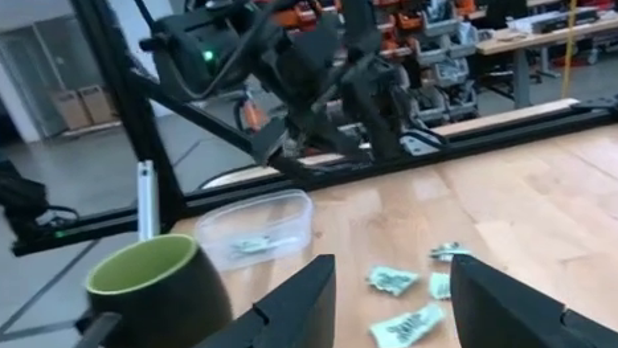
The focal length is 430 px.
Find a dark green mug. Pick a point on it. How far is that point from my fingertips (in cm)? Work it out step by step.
Where the fingertips would meet: pixel (391, 270), depth ~ 10.9 cm
Dark green mug: pixel (155, 289), depth ~ 30.6 cm
Ahead = object depth - fingertip depth = 30.6 - 10.9 = 19.7 cm
Right of the fingertips ~ -15.0 cm
Down from the fingertips ~ 4.7 cm
Distance = sqrt(ahead**2 + right**2 + down**2) = sqrt(19.7**2 + (-15.0)**2 + 4.7**2) = 25.2 cm
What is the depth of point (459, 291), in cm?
9.7
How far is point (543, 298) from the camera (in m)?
0.079
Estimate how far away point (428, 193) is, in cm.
58.1
